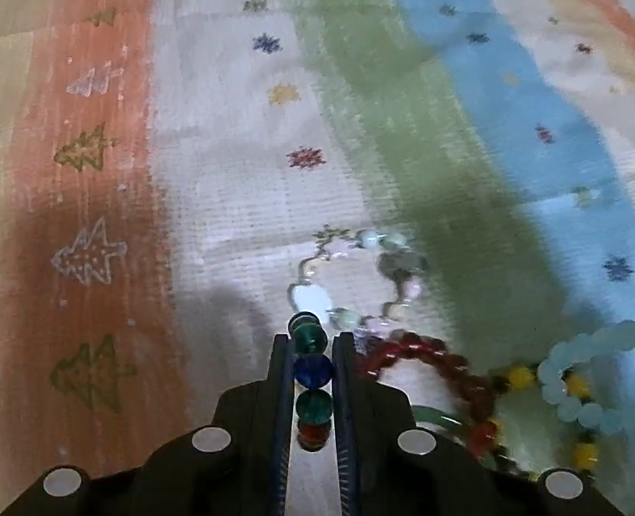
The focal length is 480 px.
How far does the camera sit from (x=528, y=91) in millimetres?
362

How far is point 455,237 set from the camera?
276 millimetres

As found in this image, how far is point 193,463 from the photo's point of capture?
75mm

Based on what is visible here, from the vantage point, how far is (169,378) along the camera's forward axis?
209 millimetres

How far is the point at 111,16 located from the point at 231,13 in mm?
102

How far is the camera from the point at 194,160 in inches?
10.75

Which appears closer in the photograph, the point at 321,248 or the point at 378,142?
the point at 321,248

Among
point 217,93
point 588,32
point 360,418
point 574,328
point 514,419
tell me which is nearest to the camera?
point 360,418

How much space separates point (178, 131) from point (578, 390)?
0.285 metres

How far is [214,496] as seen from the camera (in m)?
0.073

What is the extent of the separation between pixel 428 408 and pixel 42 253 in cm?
21.7

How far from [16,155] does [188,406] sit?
193 mm

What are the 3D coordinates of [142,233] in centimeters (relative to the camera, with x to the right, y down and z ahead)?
(-9.3, -1.3, 24.5)

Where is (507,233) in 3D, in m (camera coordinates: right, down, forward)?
(0.120, -0.015, 0.285)

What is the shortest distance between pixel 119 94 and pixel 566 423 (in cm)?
34.3

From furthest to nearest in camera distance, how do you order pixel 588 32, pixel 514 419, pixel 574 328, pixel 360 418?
pixel 588 32, pixel 574 328, pixel 514 419, pixel 360 418

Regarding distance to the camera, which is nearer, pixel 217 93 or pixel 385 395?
pixel 385 395

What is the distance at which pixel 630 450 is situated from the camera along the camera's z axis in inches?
8.69

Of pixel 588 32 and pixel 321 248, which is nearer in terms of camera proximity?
pixel 321 248

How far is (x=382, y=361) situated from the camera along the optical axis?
23.2 cm

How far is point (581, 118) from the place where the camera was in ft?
1.171

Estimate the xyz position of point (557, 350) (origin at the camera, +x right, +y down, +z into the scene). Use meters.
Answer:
(0.138, 0.055, 0.249)

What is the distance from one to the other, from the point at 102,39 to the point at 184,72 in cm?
8.4
